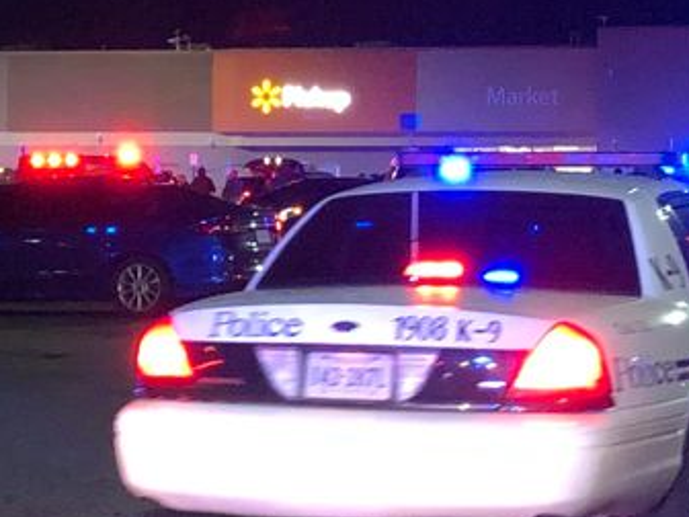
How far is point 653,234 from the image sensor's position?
7.96 m

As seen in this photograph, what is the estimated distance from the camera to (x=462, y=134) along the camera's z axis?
59059 mm

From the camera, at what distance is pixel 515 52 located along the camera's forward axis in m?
58.8

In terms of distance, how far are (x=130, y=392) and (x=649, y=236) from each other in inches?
275

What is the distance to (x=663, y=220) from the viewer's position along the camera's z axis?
322 inches

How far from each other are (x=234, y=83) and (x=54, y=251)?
1554 inches

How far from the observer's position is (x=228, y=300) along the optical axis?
25.1ft

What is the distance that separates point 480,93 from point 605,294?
170 feet

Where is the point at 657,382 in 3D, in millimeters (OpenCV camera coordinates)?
(1185, 470, 7290)

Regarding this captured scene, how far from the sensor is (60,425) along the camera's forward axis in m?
12.4

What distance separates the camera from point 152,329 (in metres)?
7.63

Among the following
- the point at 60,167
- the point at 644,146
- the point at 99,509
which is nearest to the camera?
the point at 99,509

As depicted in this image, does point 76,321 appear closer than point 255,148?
Yes

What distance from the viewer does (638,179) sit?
8487 millimetres

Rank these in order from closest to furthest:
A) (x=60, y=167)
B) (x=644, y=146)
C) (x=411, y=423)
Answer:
(x=411, y=423) → (x=60, y=167) → (x=644, y=146)

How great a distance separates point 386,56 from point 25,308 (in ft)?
123

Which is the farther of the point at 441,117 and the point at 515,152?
the point at 441,117

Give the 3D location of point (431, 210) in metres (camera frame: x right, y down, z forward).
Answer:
(0.38, -0.21, 8.39)

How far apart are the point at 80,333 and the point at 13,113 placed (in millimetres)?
43300

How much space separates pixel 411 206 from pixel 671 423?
1661 mm

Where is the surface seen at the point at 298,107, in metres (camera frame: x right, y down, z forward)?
(-1.43, -4.67, 60.28)

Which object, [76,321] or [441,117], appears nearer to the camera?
[76,321]

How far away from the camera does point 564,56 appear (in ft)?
190
